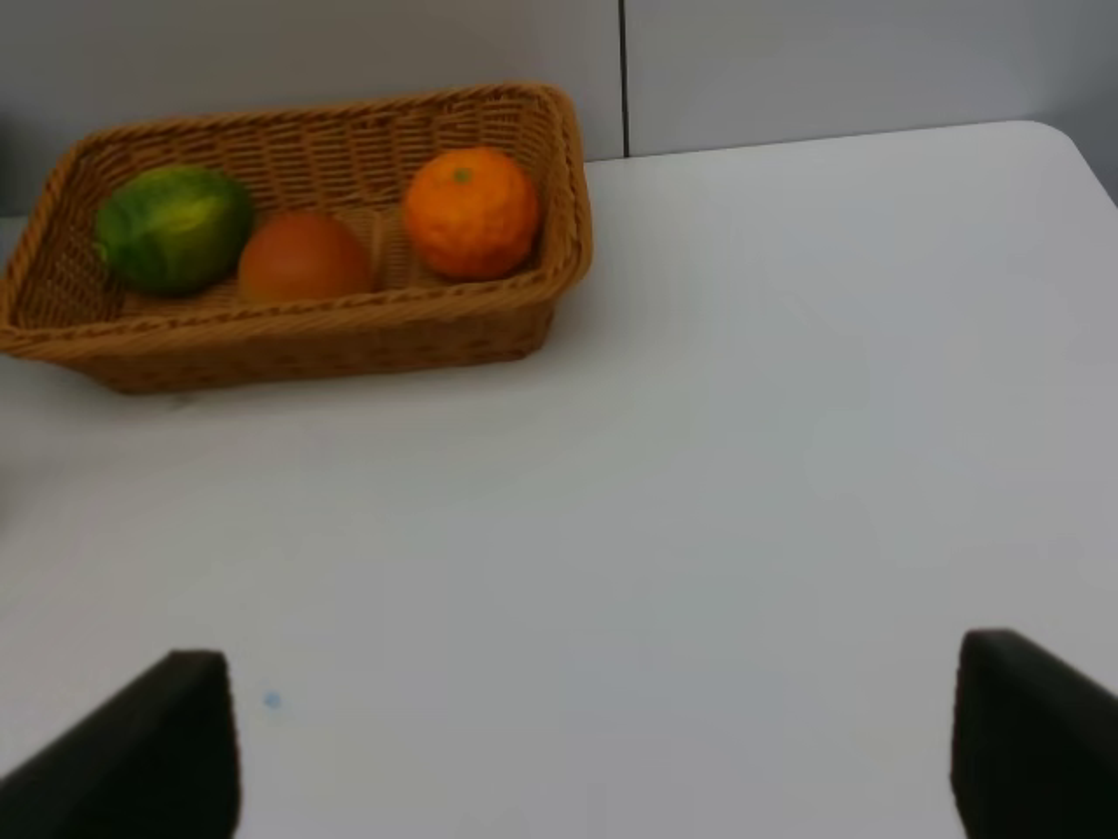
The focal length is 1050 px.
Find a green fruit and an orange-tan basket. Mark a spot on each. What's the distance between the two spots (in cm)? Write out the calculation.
Green fruit: pixel (172, 228), depth ~ 57.0 cm
Orange-tan basket: pixel (315, 341), depth ~ 53.1 cm
Difference across the image ~ 10.6 cm
Depth difference = 57.0 - 53.1 = 3.9 cm
Total distance = sqrt(difference across the image**2 + depth difference**2) = sqrt(10.6**2 + 3.9**2) = 11.3 cm
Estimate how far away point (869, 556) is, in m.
0.463
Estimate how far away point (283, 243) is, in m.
0.552
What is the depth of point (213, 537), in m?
0.502
